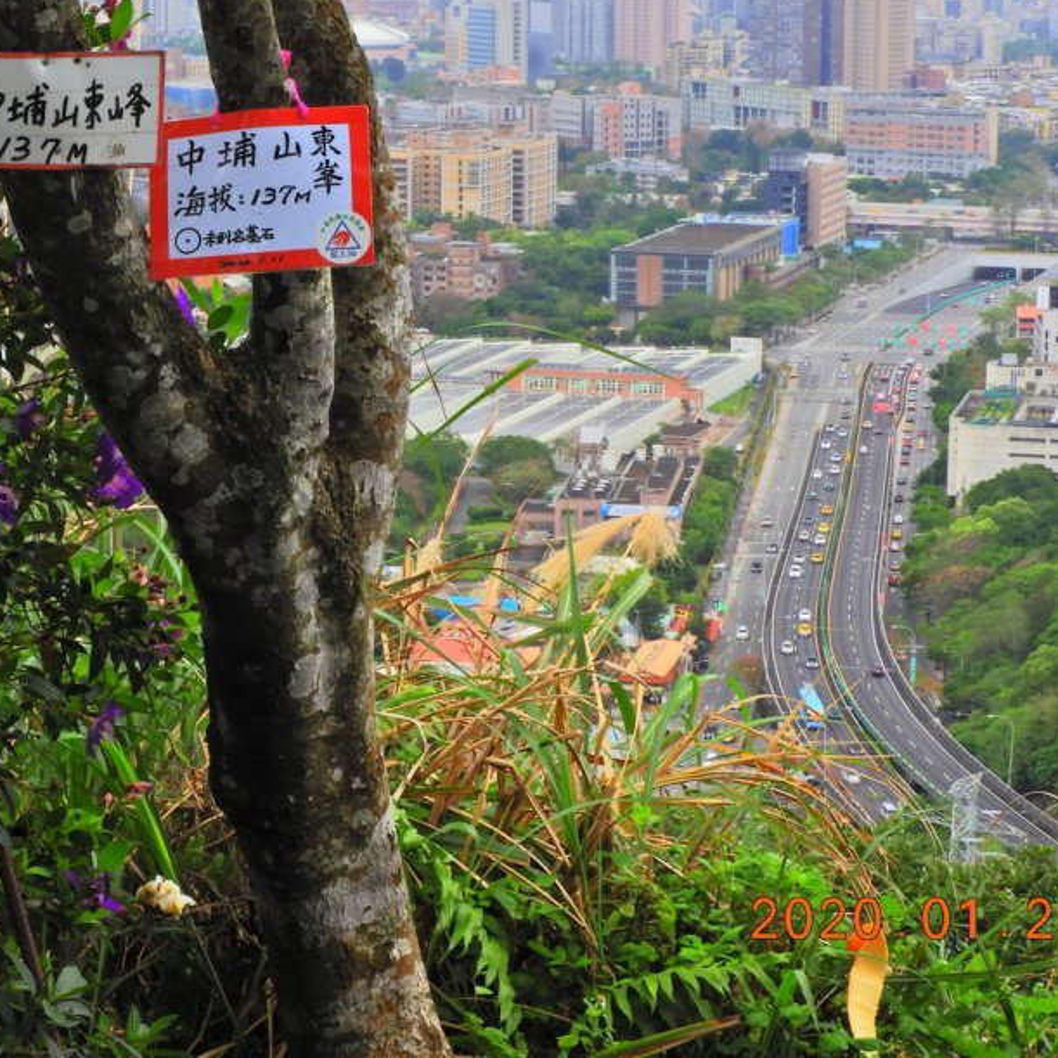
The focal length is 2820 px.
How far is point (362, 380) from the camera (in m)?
4.00
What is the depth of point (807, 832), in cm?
461.3
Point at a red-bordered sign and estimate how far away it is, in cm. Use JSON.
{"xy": [262, 193], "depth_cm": 377.1}
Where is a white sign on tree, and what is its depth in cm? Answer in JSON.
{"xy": [52, 109], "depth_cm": 364.6}
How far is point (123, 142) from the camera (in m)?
3.69
